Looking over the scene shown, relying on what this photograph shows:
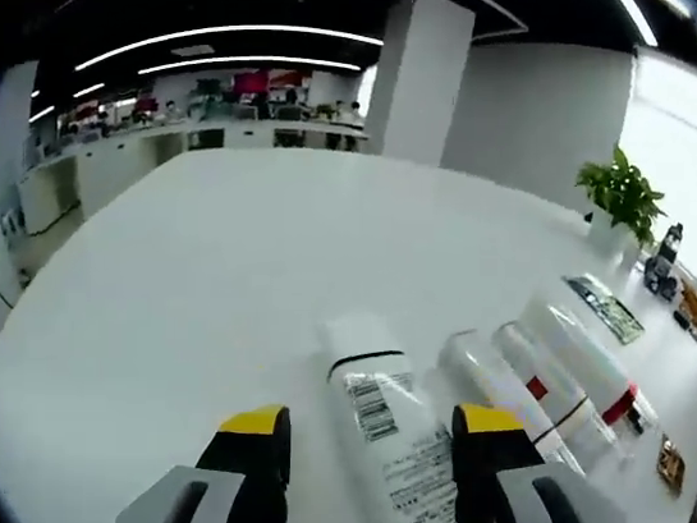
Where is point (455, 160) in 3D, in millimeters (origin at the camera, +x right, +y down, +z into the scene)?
(1507, -1477, 3487)

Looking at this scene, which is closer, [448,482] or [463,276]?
[448,482]

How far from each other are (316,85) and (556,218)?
15.684 ft

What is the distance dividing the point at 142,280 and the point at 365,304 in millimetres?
199

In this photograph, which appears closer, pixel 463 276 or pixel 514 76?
pixel 463 276

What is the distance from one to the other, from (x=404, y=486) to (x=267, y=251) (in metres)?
0.23

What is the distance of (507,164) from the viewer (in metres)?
2.62

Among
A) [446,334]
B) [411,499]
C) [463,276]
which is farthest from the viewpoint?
[463,276]

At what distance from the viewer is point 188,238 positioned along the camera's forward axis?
26.0cm

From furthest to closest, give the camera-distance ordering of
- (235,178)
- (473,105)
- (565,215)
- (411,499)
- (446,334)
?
(473,105) → (565,215) → (235,178) → (446,334) → (411,499)

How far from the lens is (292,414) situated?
0.12m

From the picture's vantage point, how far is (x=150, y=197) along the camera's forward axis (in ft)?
1.19

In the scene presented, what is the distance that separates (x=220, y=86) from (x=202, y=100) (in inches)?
15.69

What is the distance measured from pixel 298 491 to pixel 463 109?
4203mm

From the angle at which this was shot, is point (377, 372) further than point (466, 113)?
No

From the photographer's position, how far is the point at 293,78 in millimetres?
4035

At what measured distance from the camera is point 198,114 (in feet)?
12.37

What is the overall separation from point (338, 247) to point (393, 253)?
0.195 feet

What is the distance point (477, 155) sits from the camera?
3.07 metres

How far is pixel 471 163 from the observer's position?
319.2cm

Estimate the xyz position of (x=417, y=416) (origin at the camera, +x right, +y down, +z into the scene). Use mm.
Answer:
(30, 67, 102)

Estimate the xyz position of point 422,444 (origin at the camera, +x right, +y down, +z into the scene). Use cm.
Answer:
(3.0, 7.5, 9.1)

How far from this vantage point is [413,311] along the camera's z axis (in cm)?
21.1
